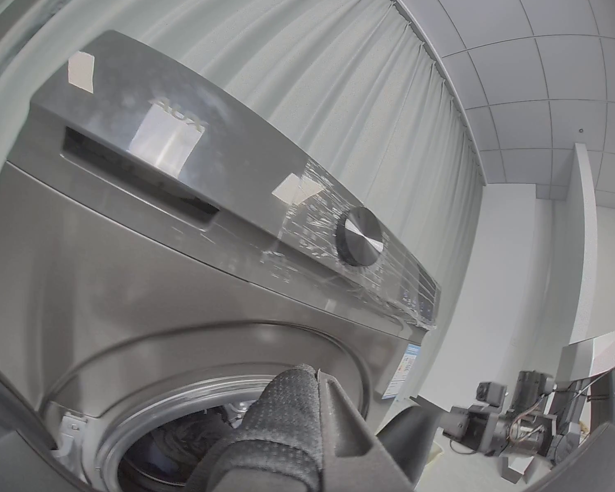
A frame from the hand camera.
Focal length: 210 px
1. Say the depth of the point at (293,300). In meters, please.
Close to 0.184 m.
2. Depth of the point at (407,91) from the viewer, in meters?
Roughly 1.198 m.
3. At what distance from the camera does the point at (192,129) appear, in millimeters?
Estimated at 126 mm.
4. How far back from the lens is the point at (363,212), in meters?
The point at (363,212) sits about 0.213 m away.
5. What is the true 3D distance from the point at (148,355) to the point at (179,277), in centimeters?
About 7.0 cm, straight-line.
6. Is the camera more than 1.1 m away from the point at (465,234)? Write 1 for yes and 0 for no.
1
